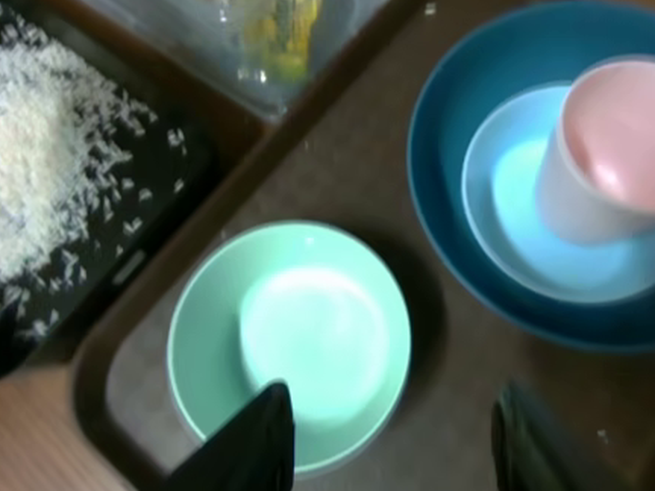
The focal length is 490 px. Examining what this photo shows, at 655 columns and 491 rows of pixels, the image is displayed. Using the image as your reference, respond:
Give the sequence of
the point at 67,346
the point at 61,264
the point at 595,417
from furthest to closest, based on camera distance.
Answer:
the point at 61,264 > the point at 67,346 > the point at 595,417

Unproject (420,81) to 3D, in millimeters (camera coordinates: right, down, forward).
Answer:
(64, -111, 327)

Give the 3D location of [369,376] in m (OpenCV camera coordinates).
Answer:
(0.023, 0.071, 0.268)

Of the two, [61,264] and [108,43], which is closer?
[61,264]

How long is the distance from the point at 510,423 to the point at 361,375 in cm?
19.6

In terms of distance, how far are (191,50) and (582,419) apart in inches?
13.42

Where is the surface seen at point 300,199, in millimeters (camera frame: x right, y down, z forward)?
(-16, -29, 315)

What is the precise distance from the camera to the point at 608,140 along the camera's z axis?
0.663ft

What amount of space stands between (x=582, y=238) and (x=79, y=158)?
32.2 cm

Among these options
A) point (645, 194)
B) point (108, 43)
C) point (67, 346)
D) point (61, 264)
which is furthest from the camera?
point (108, 43)

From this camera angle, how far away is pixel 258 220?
0.316 meters

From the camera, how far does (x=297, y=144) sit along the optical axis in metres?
0.326

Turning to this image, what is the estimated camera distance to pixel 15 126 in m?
0.360

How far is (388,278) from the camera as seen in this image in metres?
0.243

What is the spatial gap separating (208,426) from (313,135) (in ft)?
0.608

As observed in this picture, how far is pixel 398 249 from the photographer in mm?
295

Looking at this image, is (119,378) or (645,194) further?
(119,378)

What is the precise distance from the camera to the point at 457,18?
0.337m

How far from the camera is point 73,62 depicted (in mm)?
372

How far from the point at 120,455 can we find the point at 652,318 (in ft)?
0.965

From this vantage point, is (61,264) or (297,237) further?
(61,264)

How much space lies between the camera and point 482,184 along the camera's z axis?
290 millimetres

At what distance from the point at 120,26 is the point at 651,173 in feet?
1.192
